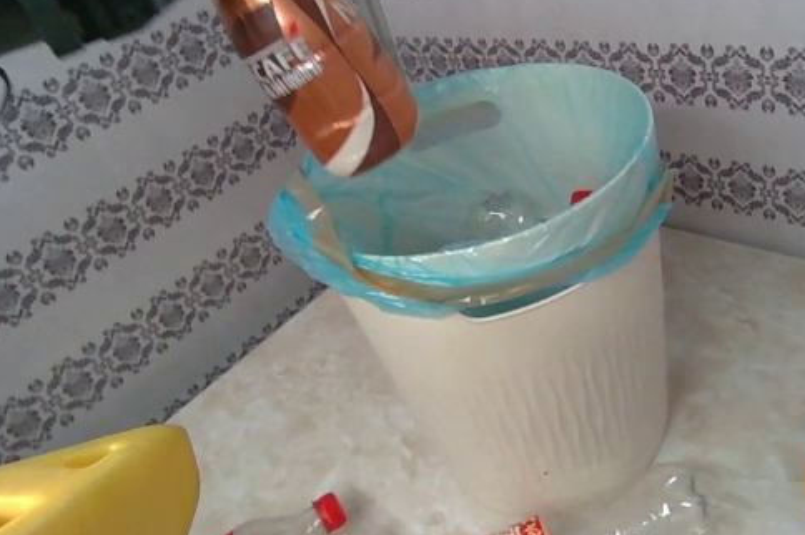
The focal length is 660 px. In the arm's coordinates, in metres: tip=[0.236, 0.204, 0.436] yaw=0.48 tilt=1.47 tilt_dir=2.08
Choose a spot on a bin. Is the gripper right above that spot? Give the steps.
Bin: at (533, 369)
Spot straight below the gripper: below the image
Offset right in the image ≈ -0.034 m
Offset up in the image ≈ 0.246 m
Image right, in the arm's axes = (cos(yaw), sin(yaw)) = (cos(0.48), sin(0.48)) = (0.887, 0.462)
Image up, in the arm's axes = (-sin(yaw), cos(yaw)) = (-0.462, 0.887)
Move = offset right * image right + offset up * image up = -0.034 * (0.887, 0.462) + 0.246 * (-0.462, 0.887) = (-0.144, 0.202) m
New position = tip + move = (0.236, 0.204) + (-0.144, 0.202) = (0.092, 0.406) m
Length of the move = sqrt((-0.144)^2 + 0.202^2) = 0.248 m
Lined up (within 0.02 m)? 0.248 >= 0.02, so no
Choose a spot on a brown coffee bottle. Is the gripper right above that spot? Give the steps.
Brown coffee bottle: at (320, 53)
Spot straight below the gripper: below the image
Offset right in the image ≈ -0.080 m
Offset up in the image ≈ 0.222 m
Image right, in the arm's axes = (cos(yaw), sin(yaw)) = (cos(0.48), sin(0.48)) = (0.887, 0.462)
Image up, in the arm's axes = (-sin(yaw), cos(yaw)) = (-0.462, 0.887)
Move = offset right * image right + offset up * image up = -0.080 * (0.887, 0.462) + 0.222 * (-0.462, 0.887) = (-0.174, 0.160) m
New position = tip + move = (0.236, 0.204) + (-0.174, 0.160) = (0.062, 0.364) m
Length of the move = sqrt((-0.174)^2 + 0.160^2) = 0.236 m
Lined up (within 0.02 m)? 0.236 >= 0.02, so no
